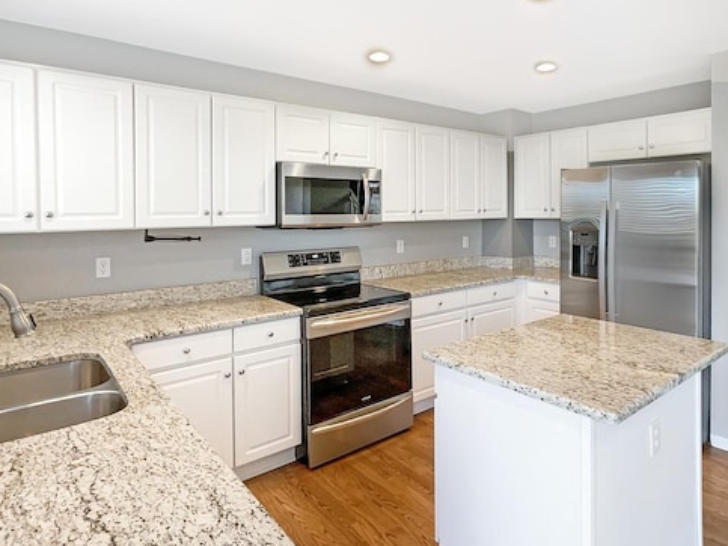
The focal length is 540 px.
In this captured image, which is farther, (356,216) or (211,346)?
(356,216)

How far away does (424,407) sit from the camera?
12.9 ft

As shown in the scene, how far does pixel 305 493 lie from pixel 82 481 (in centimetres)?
190

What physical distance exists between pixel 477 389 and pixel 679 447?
81 centimetres

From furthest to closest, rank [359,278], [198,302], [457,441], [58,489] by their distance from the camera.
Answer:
[359,278] > [198,302] > [457,441] > [58,489]

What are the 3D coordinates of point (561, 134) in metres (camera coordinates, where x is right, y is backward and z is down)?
(1.65, -4.43, -1.14)

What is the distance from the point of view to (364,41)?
10.0 ft

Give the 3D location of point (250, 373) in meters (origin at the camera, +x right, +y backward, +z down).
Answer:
(-0.61, -2.92, 0.55)

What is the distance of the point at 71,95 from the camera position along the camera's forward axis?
8.84ft

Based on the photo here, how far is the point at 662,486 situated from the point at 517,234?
332 cm

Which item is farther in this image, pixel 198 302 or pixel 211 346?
pixel 198 302

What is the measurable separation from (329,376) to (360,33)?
6.21ft

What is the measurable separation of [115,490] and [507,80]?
3626 millimetres

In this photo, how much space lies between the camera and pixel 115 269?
3117mm

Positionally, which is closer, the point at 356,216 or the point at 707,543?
the point at 707,543

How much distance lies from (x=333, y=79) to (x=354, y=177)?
72 centimetres

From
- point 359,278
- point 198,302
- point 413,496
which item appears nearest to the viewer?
point 413,496

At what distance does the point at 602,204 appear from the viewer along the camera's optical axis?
3579 mm

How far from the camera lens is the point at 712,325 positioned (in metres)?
3.20

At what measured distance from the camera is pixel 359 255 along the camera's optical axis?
407 centimetres

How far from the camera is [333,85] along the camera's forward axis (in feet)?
12.9

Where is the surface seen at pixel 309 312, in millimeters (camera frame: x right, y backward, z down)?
(-304, -3073, 232)

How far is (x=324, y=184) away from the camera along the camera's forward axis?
349 cm
